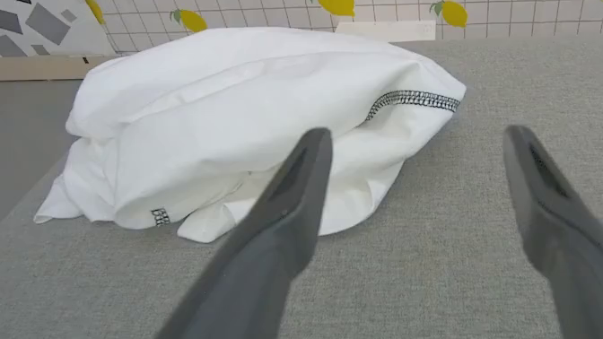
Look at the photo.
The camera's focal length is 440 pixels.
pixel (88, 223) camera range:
345 mm
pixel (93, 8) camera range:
1110 mm
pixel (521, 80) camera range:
336 mm
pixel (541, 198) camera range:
81 mm
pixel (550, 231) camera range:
77 mm
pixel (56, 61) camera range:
1261 mm
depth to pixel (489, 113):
313 mm
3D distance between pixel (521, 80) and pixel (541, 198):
300 mm
